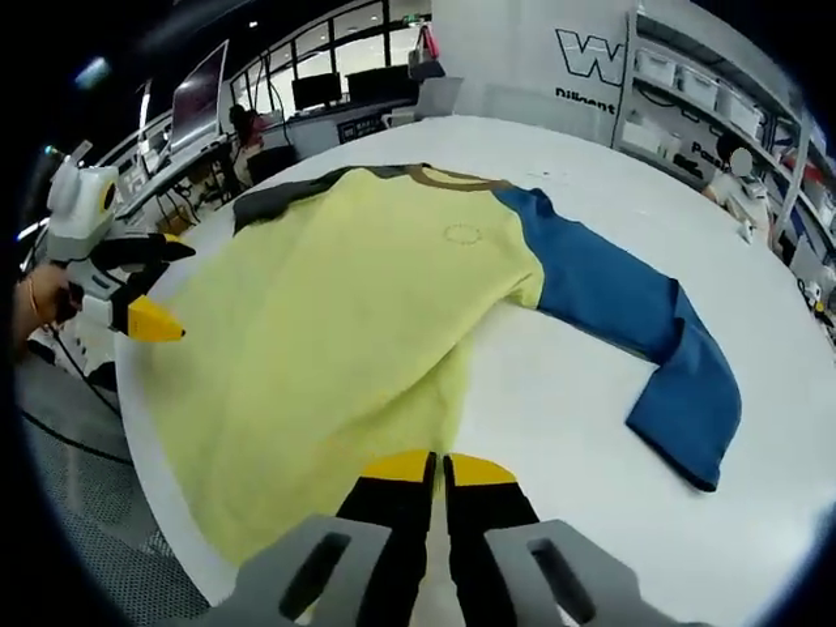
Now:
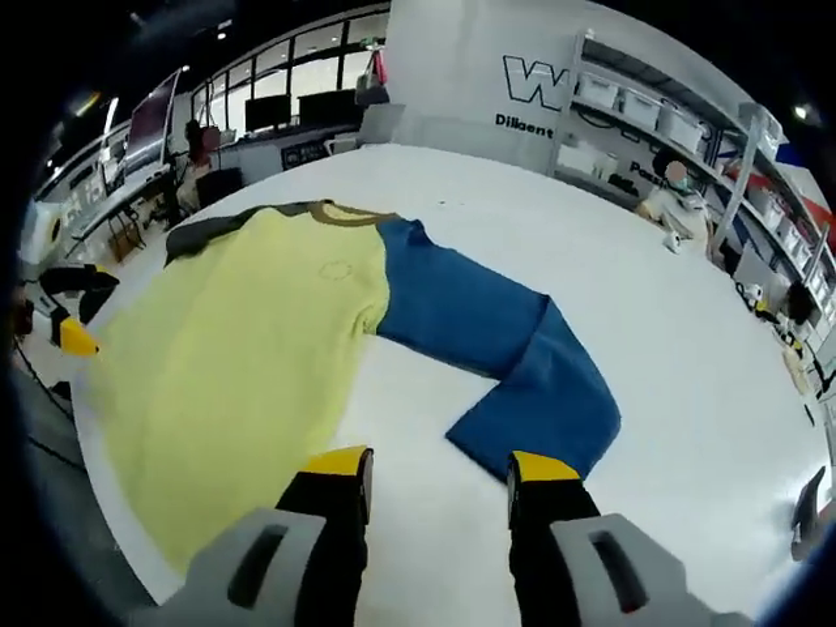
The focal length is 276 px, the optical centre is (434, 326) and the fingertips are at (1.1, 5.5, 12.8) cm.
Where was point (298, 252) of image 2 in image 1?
[409, 214]
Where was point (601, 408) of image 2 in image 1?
[732, 401]
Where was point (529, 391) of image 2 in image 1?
[686, 378]
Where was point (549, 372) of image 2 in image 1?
[698, 360]
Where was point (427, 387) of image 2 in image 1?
[593, 368]
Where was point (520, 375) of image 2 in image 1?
[678, 361]
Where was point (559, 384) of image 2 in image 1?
[705, 373]
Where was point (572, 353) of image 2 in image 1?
[710, 342]
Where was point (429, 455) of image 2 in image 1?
[611, 445]
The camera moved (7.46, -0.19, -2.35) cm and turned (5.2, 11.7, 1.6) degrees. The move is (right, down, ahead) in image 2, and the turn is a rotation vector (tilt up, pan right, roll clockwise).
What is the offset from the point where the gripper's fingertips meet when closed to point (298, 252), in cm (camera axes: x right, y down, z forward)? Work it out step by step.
In image 1: (409, 214)
Lens distortion: too large to triangulate
Estimated depth ≈ 27.5 cm
Right of the camera ≈ -15.3 cm
Down from the camera ≈ -8.3 cm
From the fingertips = (right, down, depth) - fingertips = (-15.3, -8.3, 27.5) - (1.1, 5.5, 12.8) = (-16.4, -13.8, 14.7) cm
Between the fingers? no
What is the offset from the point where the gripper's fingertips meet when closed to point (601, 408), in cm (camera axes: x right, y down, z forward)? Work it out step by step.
In image 1: (732, 401)
Lens distortion: too large to triangulate
Estimated depth ≈ 16.4 cm
Right of the camera ≈ 11.9 cm
Down from the camera ≈ 5.8 cm
From the fingertips = (right, down, depth) - fingertips = (11.9, 5.8, 16.4) - (1.1, 5.5, 12.8) = (10.8, 0.3, 3.6) cm
Between the fingers? no
